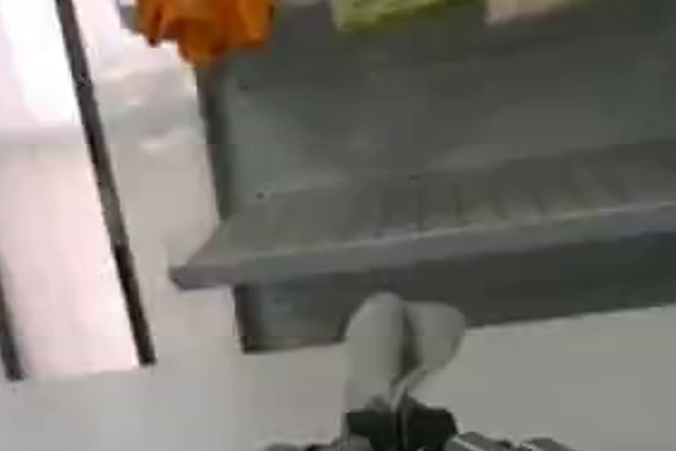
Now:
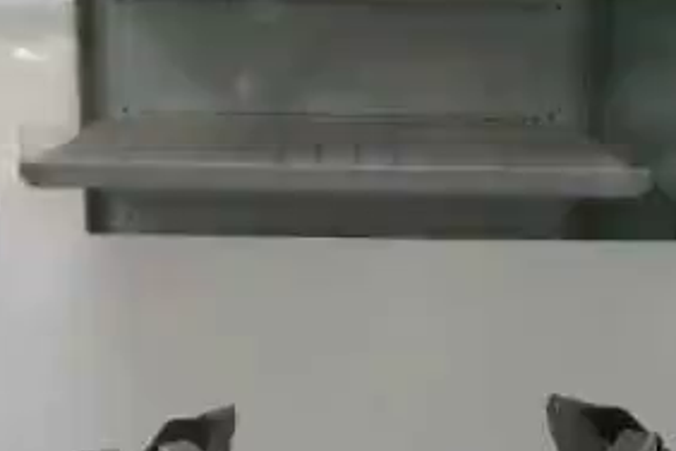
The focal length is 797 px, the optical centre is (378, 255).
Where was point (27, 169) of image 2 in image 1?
[175, 274]
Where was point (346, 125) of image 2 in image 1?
[483, 179]
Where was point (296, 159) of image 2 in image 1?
[439, 224]
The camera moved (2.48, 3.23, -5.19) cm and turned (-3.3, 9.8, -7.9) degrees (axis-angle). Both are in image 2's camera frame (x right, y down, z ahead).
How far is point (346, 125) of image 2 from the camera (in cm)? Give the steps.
In image 1: (483, 179)
Lens distortion: small
With the camera's turn undone = (483, 179) rotated by (3.3, -9.8, 7.9) degrees = (359, 139)
Parallax in y = 139 - 125 = 14 px
Pixels from centre = 139 - 255 = -116 px
Depth = (focal length · move down - pixels from centre · move ahead) / parallax = (797 · 3.23 - (-116) · (-5.19)) / 14 = (2574.31 - 602.04) / 14 = 1972.27 / 14 = 140.9 cm
